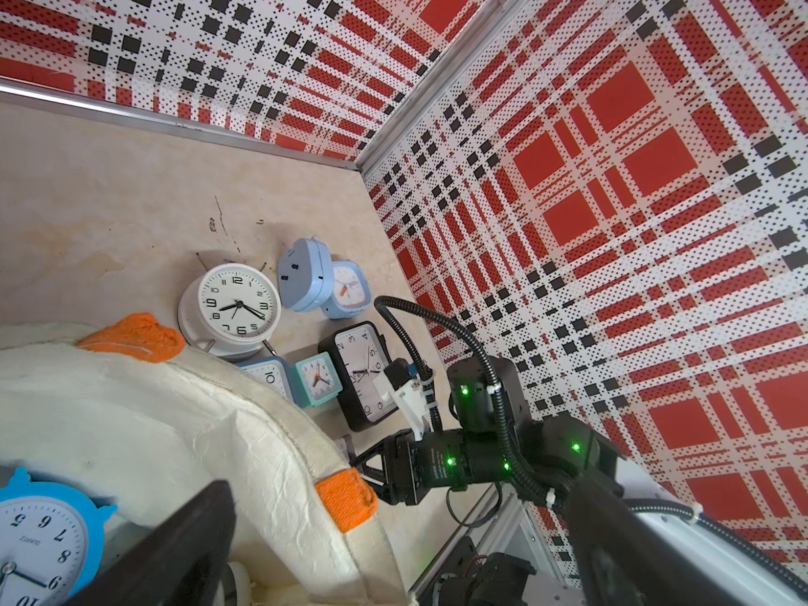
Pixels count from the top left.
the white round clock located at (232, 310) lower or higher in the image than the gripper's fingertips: higher
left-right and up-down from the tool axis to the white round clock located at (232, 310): 0.210 m left / 0.115 m down
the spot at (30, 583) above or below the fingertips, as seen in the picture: below
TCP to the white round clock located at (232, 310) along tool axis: 0.319 m
